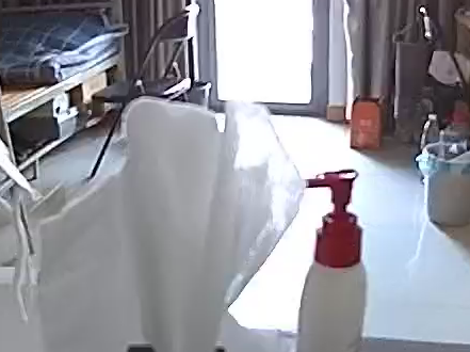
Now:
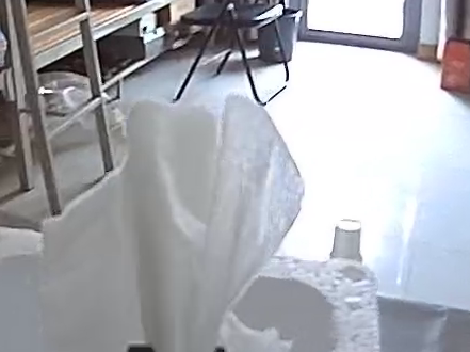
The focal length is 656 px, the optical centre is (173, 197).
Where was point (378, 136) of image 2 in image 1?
hidden
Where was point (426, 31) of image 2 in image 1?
[334, 93]
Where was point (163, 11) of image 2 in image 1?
[75, 90]
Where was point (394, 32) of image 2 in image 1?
[303, 97]
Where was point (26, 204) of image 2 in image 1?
out of view
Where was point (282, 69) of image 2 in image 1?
hidden
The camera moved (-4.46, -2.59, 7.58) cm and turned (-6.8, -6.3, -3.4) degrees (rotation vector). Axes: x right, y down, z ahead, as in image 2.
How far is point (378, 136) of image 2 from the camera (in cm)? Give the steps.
Match in image 1: hidden, so can't triangulate
Depth by eye ≈ 261.8 cm
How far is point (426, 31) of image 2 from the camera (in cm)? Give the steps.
Match in image 1: (334, 93)
Lens distortion: too large to triangulate
Depth by eye ≈ 353.1 cm
